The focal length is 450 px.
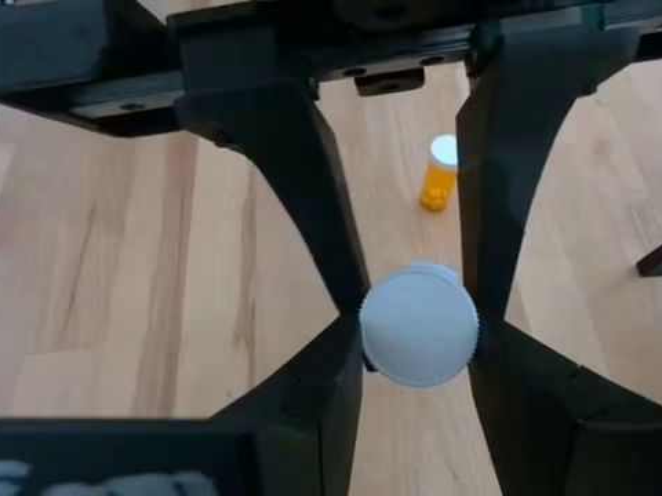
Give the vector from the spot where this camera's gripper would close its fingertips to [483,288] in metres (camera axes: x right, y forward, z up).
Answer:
(0.019, 0.003, 0.009)

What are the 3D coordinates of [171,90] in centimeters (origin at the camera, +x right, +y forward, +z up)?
(-3.9, 11.4, 3.9)

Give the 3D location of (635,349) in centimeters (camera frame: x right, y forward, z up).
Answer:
(21.0, 29.0, -7.0)

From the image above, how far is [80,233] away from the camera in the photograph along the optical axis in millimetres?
333

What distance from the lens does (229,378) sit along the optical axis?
0.283m

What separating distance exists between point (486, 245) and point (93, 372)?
0.877 feet

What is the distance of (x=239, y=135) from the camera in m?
0.102

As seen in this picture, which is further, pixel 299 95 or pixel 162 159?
pixel 162 159

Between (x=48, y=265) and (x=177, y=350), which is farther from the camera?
(x=48, y=265)

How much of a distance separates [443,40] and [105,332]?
276 millimetres

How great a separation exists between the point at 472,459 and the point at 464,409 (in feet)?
0.094

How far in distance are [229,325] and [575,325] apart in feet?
0.779

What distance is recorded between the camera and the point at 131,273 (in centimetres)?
31.8

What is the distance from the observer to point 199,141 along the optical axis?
1.230ft

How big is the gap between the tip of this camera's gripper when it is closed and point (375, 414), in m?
0.184

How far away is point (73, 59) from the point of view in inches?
3.76

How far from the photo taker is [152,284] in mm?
314

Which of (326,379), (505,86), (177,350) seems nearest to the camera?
(326,379)

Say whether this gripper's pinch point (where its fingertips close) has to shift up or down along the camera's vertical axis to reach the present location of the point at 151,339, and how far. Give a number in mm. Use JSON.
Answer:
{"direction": "down", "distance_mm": 40}

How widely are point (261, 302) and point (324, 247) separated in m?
0.205

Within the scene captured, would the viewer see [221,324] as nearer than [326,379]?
No

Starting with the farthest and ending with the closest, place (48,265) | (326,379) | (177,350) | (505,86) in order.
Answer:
(48,265)
(177,350)
(505,86)
(326,379)

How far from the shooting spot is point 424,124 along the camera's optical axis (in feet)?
1.271

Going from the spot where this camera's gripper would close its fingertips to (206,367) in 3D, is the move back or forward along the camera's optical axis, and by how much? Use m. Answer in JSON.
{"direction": "forward", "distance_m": 0.179}

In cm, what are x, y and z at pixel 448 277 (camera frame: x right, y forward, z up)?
(2.6, 9.7, -0.7)

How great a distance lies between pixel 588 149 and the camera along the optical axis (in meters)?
0.375

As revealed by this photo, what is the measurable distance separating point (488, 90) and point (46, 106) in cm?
10.0
